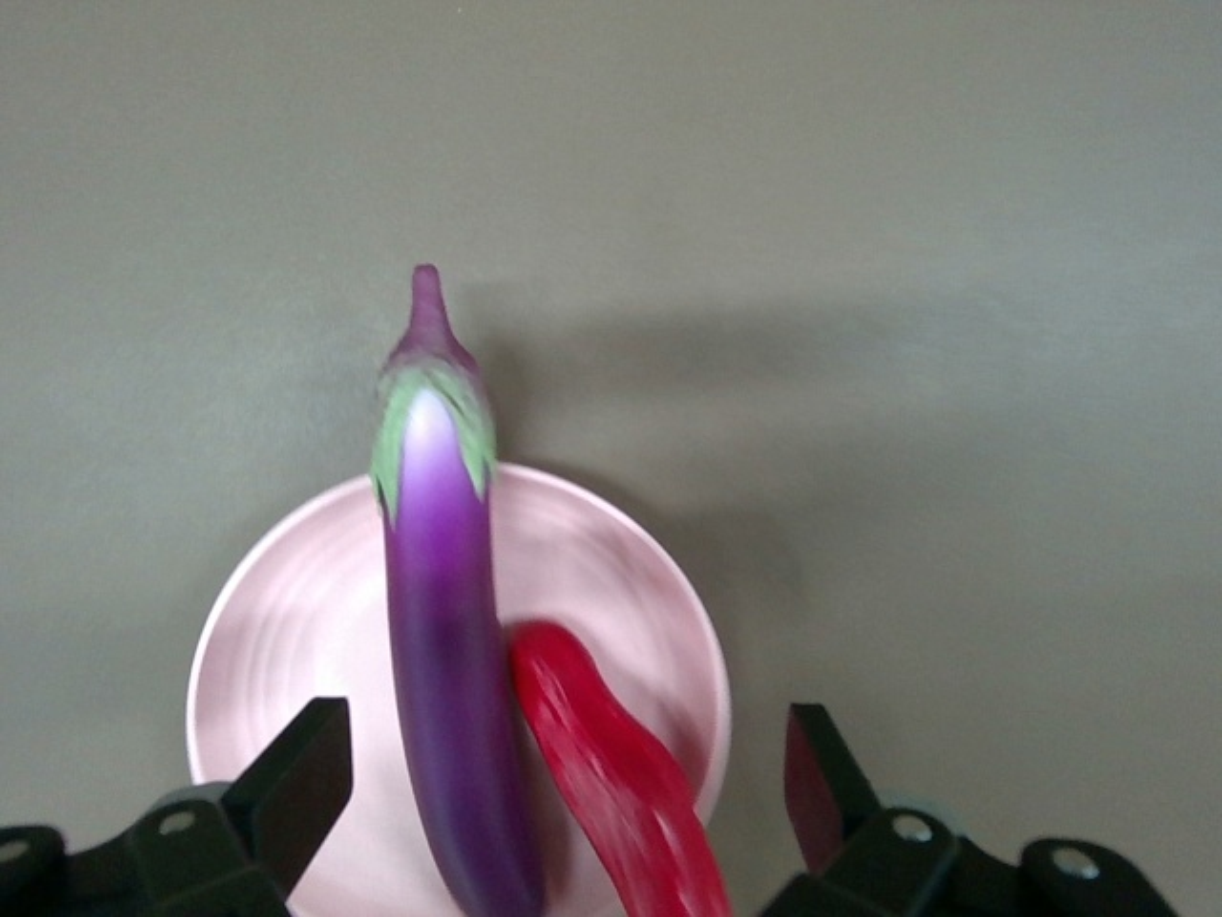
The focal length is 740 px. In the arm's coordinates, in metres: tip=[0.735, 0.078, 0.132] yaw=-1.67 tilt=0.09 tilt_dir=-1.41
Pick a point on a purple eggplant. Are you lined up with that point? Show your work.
Purple eggplant: at (434, 449)
Where the gripper would land: (563, 600)
Offset right in the image ≈ -0.038 m
Offset up in the image ≈ 0.065 m
Image right, in the arm's axes = (cos(yaw), sin(yaw)) = (cos(-1.67), sin(-1.67)) = (-0.099, -0.995)
Image up, in the arm's axes = (-sin(yaw), cos(yaw)) = (0.995, -0.099)
Move = offset right * image right + offset up * image up = -0.038 * (-0.099, -0.995) + 0.065 * (0.995, -0.099) = (0.068, 0.031) m
Goal = tip + move = (0.735, 0.078) + (0.068, 0.031) = (0.803, 0.109) m
Length of the move = sqrt(0.068^2 + 0.031^2) = 0.075 m
Lined up (within 0.02 m)? 0.075 >= 0.02, so no
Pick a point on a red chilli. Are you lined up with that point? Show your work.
Red chilli: at (625, 788)
Where the gripper would land: (563, 600)
Offset right in the image ≈ 0.019 m
Offset up in the image ≈ -0.053 m
Image right, in the arm's axes = (cos(yaw), sin(yaw)) = (cos(-1.67), sin(-1.67)) = (-0.099, -0.995)
Image up, in the arm's axes = (-sin(yaw), cos(yaw)) = (0.995, -0.099)
Move = offset right * image right + offset up * image up = 0.019 * (-0.099, -0.995) + (-0.053) * (0.995, -0.099) = (-0.055, -0.014) m
Goal = tip + move = (0.735, 0.078) + (-0.055, -0.014) = (0.680, 0.064) m
Length of the move = sqrt((-0.055)^2 + (-0.014)^2) = 0.057 m
Lined up (within 0.02 m)? 0.057 >= 0.02, so no
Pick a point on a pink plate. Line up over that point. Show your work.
Pink plate: at (294, 631)
Where the gripper would land: (563, 600)
Offset right in the image ≈ -0.105 m
Offset up in the image ≈ -0.007 m
Image right, in the arm's axes = (cos(yaw), sin(yaw)) = (cos(-1.67), sin(-1.67)) = (-0.099, -0.995)
Image up, in the arm's axes = (-sin(yaw), cos(yaw)) = (0.995, -0.099)
Move = offset right * image right + offset up * image up = -0.105 * (-0.099, -0.995) + (-0.007) * (0.995, -0.099) = (0.003, 0.105) m
Goal = tip + move = (0.735, 0.078) + (0.003, 0.105) = (0.738, 0.183) m
Length of the move = sqrt(0.003^2 + 0.105^2) = 0.105 m
Lined up already (within 0.02 m)? 0.105 >= 0.02, so no
